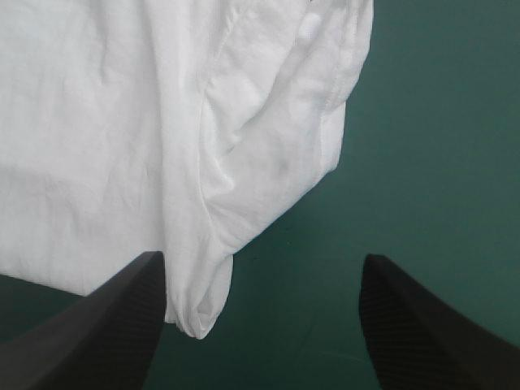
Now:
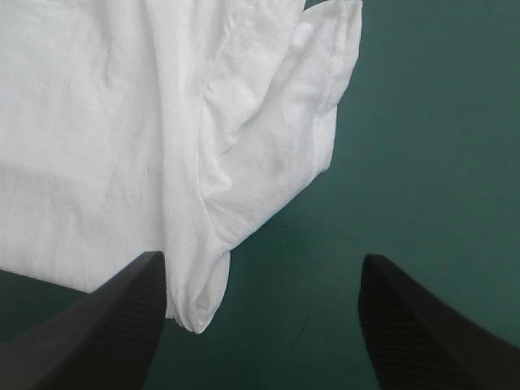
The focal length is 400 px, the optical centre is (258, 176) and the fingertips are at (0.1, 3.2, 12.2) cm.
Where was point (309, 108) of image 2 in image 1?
[316, 105]
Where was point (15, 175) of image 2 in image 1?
[9, 176]
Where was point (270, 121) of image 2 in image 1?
[275, 119]
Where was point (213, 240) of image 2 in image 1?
[215, 244]
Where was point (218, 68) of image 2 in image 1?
[220, 63]
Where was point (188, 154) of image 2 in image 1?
[188, 154]
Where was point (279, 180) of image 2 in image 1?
[284, 181]
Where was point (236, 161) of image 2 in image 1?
[239, 161]
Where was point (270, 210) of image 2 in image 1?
[274, 212]
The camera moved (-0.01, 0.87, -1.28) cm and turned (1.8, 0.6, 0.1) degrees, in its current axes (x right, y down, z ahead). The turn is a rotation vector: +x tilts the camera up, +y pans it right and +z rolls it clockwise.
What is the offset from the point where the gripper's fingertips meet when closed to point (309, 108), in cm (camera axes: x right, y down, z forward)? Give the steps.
Same point in image 1: (316, 105)
Lens distortion: small
Without the rotation = (316, 105) rotated by (-1.8, -0.6, -0.1) degrees = (311, 118)
Disparity in y = 118 - 108 = 10 px
Pixels from centre = 118 - 176 = -58 px
Depth = (focal length * move down - pixels from centre * move ahead) / disparity = (400 * 0.87 - (-58) * (-1.28)) / 10 = (348 - 74.24) / 10 = 273.76 / 10 = 27.4 cm
Right of the camera = (x - centre x) * depth / focal length = (309 - 258) * 27.4 / 400 = 3.5 cm
Down from the camera = (y - centre y) * depth / focal length = (108 - 176) * 27.4 / 400 = -4.7 cm
Offset = (right, down, depth) - fingertips = (3.5, -4.7, 27.4) - (0.1, 3.2, 12.2) = (3.4, -7.9, 15.2) cm
Is that point where the fingertips would close? no
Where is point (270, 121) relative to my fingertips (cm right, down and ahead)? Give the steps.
Same point in image 1: (275, 119)
Lens distortion: small
Without the rotation = (275, 119) rotated by (-1.8, -0.6, -0.1) degrees = (271, 132)
Disparity in y = 132 - 121 = 11 px
Pixels from centre = 132 - 176 = -44 px
Depth = (focal length * move down - pixels from centre * move ahead) / disparity = (400 * 0.87 - (-44) * (-1.28)) / 11 = (348 - 56.32) / 11 = 291.68 / 11 = 26.5 cm
Right of the camera = (x - centre x) * depth / focal length = (270 - 258) * 26.5 / 400 = 0.8 cm
Down from the camera = (y - centre y) * depth / focal length = (121 - 176) * 26.5 / 400 = -3.6 cm
Offset = (right, down, depth) - fingertips = (0.8, -3.6, 26.5) - (0.1, 3.2, 12.2) = (0.7, -6.8, 14.3) cm
Is that point where the fingertips would close? no
